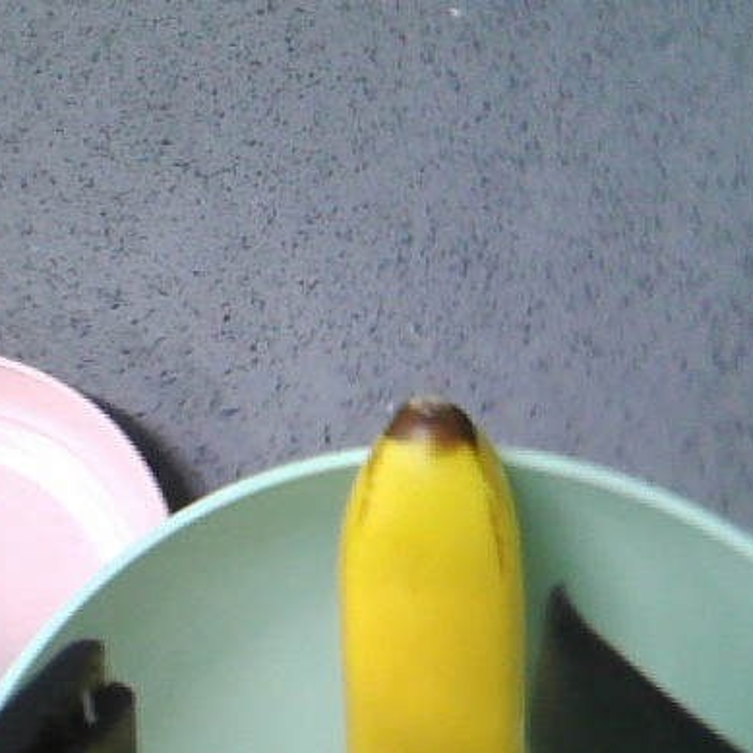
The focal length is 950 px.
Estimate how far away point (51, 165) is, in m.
0.377
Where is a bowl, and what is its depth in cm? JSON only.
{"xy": [213, 618], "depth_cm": 22.0}
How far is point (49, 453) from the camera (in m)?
0.312
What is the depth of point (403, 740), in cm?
18.7
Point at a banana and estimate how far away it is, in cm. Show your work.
Location: (434, 639)
Edges: (346, 665), (524, 662)
Apparent size = sqrt((524 - 346)**2 + (665 - 662)**2) = 178 px
Real size ~ 3.6 cm
Depth = focal length * real size / apparent size = 950 * 3.6 / 178 = 19.2 cm
